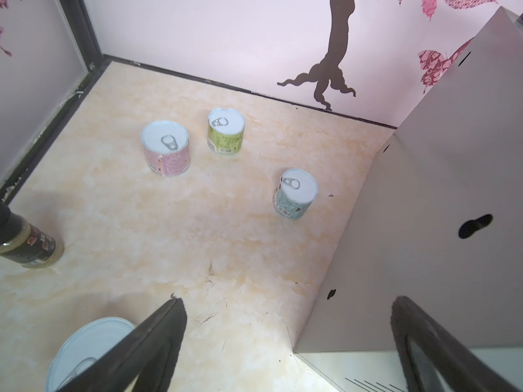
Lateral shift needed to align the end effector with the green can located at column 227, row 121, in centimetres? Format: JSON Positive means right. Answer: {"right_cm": -11.5}
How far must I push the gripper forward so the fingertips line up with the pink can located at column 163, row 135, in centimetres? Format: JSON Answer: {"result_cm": 32.1}
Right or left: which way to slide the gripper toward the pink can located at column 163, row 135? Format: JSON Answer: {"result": "left"}
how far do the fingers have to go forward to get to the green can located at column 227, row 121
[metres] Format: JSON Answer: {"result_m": 0.396}
